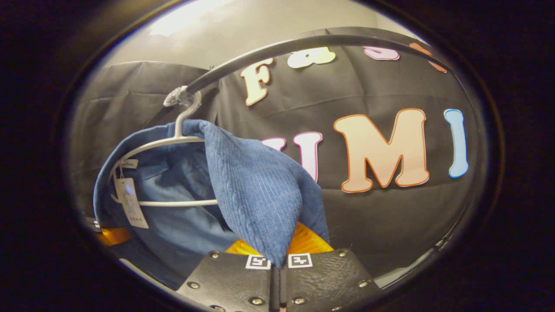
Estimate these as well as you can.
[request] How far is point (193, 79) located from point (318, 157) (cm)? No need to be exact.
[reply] 97 cm.
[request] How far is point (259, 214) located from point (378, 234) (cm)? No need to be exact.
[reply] 55 cm.
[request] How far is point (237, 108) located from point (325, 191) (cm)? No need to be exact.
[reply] 69 cm.
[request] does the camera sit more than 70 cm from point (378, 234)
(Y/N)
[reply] N.
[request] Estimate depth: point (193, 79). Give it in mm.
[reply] 648 mm.
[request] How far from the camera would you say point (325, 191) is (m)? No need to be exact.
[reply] 0.48 m.
